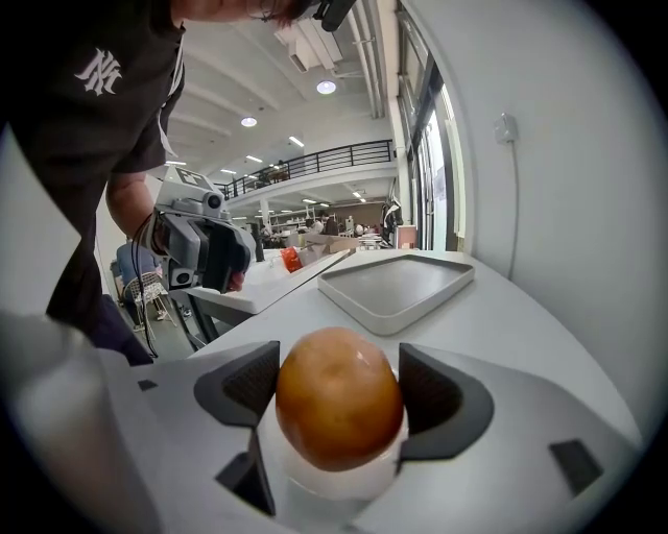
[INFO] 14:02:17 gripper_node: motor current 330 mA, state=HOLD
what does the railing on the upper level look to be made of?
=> Dark metal, by the look of it
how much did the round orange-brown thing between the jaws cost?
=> Can't tell, nothing in the photo shows its price.
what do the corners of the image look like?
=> Blacked out, fisheye-style vignette
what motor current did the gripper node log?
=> 330 mA
how far away is the large grey tray located at (397, 282) from the camera in this shot
Answer in a sentence.
=> Measured from the camera, the large grey tray located at (397, 282) is 0.39 metres away.
